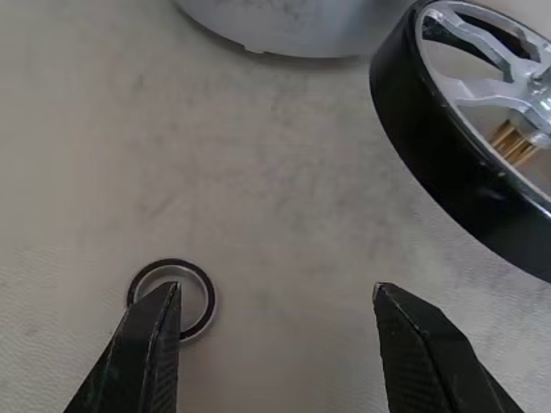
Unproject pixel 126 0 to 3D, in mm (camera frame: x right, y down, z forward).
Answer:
(-50, -69, 175)

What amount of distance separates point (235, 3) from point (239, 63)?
2.0 centimetres

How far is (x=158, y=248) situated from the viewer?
123mm

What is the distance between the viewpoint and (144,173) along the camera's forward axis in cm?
13.5

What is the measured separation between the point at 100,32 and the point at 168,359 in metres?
0.122

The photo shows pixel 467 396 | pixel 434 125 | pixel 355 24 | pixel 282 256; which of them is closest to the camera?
pixel 467 396

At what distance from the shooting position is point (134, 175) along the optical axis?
134 mm

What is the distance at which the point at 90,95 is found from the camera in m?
0.148

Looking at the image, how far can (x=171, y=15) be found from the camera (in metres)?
0.175

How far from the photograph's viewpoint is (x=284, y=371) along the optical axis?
112 mm

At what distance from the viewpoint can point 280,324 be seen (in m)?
0.118

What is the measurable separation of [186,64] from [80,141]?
0.043m

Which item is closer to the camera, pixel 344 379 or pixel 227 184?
pixel 344 379

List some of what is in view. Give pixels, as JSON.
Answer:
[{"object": "small loose ring", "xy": [207, 281]}]

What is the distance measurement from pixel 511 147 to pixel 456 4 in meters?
0.041

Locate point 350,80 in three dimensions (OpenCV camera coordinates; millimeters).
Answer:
(23, -39, 170)

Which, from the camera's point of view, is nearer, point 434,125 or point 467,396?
point 467,396

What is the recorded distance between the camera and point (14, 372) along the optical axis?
102 mm
